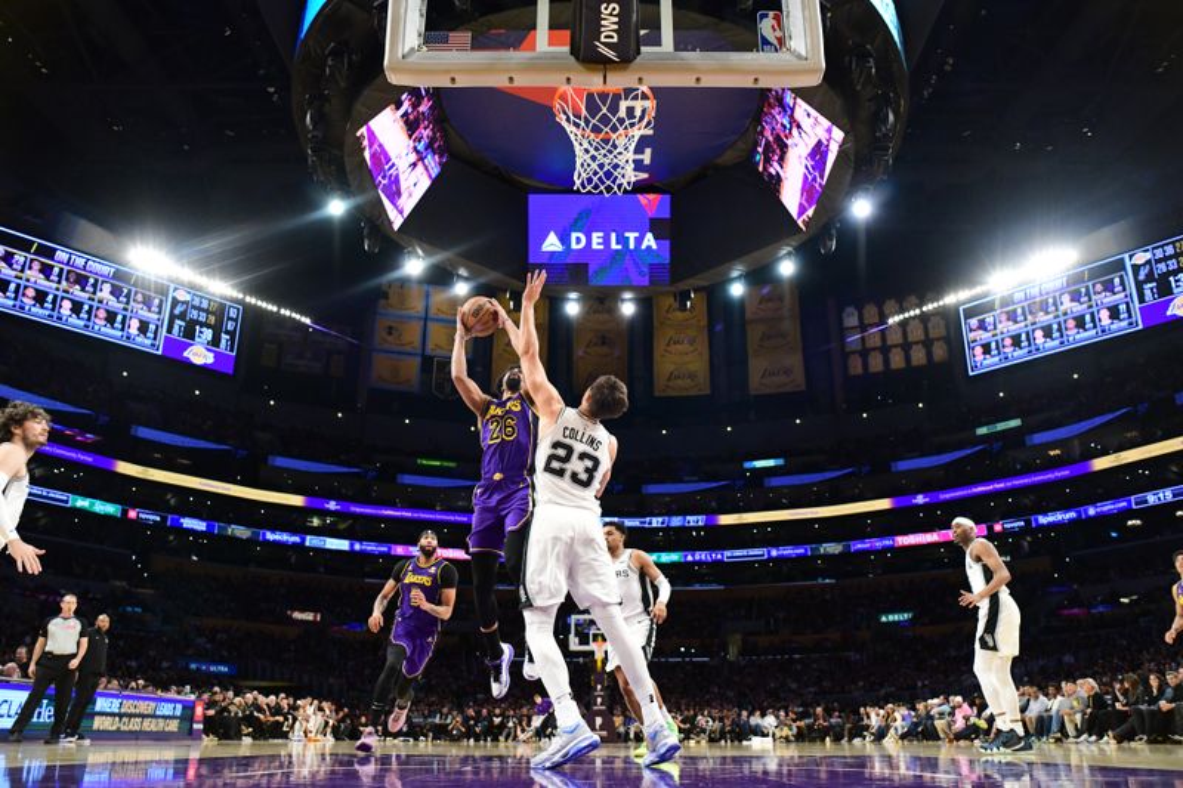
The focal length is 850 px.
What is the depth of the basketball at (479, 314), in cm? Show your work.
Edges: (479, 295), (479, 337)
Actual size ~ 31.0 cm
Size in pixels = 337 - 295 = 42 px
Depth = focal length * actual size / size in pixels = 850 * 31.0 / 42 = 627.4 cm
